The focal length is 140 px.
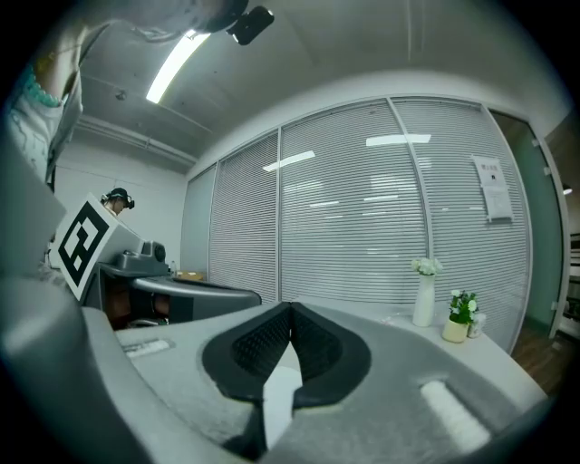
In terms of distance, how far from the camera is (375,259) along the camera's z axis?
0.806 m

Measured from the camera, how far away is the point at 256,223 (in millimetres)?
1291

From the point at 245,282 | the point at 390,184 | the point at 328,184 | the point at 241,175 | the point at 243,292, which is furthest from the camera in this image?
the point at 241,175

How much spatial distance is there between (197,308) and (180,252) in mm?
2853

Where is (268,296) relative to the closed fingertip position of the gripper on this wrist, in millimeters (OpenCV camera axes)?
(-191, 535, 1040)

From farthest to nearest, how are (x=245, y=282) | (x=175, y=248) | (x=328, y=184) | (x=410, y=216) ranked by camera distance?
1. (x=175, y=248)
2. (x=245, y=282)
3. (x=328, y=184)
4. (x=410, y=216)

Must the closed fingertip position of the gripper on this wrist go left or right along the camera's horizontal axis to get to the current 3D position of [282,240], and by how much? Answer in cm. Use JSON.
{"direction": "left", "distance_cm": 6.5}

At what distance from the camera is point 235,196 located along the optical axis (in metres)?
1.491

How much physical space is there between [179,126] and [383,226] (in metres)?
3.578

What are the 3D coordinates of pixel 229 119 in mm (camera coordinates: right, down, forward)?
(-1071, -1966, 1883)

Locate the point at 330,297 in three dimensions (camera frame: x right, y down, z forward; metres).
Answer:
(0.285, 0.482, 0.911)

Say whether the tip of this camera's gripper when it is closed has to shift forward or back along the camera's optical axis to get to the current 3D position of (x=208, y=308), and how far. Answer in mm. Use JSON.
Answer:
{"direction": "back", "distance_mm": 26}

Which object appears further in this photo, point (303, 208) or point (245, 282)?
point (245, 282)

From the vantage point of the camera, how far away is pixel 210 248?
1613 millimetres

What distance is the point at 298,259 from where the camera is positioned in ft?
3.478

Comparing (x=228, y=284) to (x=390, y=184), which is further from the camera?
(x=228, y=284)

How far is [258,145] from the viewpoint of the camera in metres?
1.429

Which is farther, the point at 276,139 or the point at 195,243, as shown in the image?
the point at 195,243

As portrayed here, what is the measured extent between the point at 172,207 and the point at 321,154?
2710 millimetres

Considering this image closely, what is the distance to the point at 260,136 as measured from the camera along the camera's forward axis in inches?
54.91

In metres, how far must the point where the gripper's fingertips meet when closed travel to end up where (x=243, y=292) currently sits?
0.033

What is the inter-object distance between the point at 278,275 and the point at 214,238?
102.9 cm

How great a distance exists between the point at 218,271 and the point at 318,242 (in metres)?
1.246

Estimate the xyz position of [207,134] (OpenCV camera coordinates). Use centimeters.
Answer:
(-174.4, -201.5, 223.6)

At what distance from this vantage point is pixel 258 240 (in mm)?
1256

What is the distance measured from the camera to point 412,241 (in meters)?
0.705

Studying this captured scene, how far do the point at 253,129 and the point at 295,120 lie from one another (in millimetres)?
661
